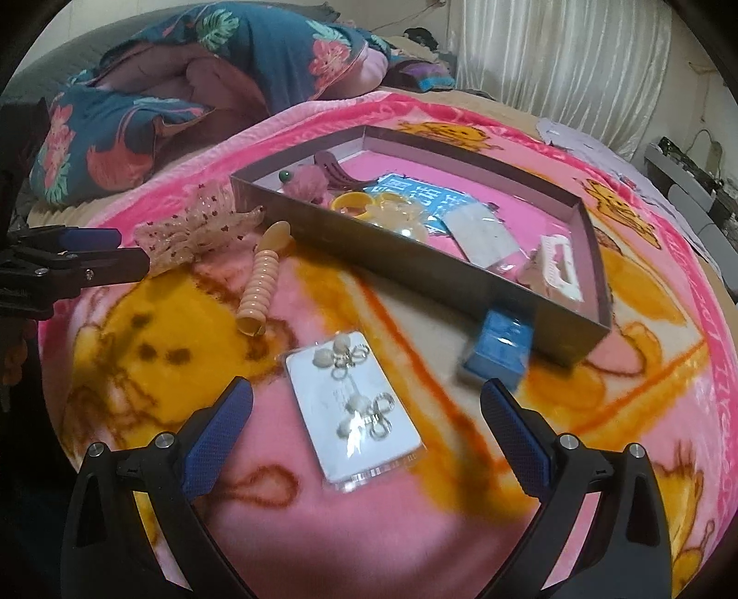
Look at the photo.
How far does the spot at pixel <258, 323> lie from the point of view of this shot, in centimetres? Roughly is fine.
Approximately 14 cm
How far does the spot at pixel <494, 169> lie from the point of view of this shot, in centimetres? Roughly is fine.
Approximately 29 cm
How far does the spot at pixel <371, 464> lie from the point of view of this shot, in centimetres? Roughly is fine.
Approximately 10 cm
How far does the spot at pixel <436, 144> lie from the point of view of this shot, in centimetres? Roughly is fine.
Approximately 31 cm
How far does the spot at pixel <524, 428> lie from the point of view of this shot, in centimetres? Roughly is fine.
Approximately 7 cm
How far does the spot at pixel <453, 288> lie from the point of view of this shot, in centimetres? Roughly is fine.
Approximately 16 cm
